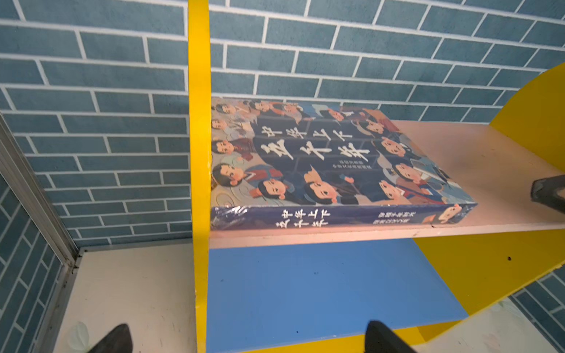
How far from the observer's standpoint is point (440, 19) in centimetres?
49.2

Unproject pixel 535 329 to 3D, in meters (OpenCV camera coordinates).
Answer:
(0.664, 0.379, 0.733)

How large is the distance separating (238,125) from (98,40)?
27.8 centimetres

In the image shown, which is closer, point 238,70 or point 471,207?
point 471,207

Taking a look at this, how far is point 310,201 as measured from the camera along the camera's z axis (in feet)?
0.633

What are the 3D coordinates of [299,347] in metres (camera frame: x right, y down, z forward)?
(0.033, 0.335, 0.503)

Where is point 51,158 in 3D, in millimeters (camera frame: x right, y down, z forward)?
(-442, -34, 410)

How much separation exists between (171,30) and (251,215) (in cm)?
33.3

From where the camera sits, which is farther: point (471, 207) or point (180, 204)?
point (180, 204)

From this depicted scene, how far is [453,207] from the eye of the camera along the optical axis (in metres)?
0.233

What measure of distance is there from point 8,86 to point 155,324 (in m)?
0.475

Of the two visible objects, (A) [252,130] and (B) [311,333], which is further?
(B) [311,333]

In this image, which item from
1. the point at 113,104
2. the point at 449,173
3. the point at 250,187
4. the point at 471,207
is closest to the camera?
the point at 250,187

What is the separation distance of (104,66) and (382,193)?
0.427m

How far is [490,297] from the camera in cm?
47.1

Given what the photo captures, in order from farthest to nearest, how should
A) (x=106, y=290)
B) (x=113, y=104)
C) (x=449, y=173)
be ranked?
1. (x=106, y=290)
2. (x=113, y=104)
3. (x=449, y=173)

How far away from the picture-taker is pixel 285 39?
427 mm

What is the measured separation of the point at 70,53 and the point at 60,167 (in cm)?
21.8

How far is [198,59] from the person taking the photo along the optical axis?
5.25 inches

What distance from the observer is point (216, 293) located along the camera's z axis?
1.338ft

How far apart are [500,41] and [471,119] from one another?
171mm

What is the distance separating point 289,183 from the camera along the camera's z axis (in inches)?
8.02

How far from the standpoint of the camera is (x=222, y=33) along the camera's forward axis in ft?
1.278
